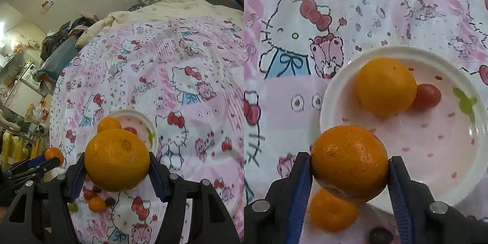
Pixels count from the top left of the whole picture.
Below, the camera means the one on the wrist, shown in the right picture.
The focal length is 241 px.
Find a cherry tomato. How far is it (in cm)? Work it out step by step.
Location: (427, 96)
Endpoints: (424, 110), (431, 84)
Size in pixels = √((431 − 424)² + (110 − 84)²) = 27 px
Physical size ≈ 3.1 cm
Distance from the camera = focal length × physical size ÷ size in pixels = 241 × 3.1 ÷ 27 = 27.7 cm
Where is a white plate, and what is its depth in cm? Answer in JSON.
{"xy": [472, 159], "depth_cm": 24.5}
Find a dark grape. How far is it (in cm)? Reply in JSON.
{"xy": [381, 237], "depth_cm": 20.7}
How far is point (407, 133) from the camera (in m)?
0.27
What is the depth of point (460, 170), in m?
0.24
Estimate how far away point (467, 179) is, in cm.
23.2
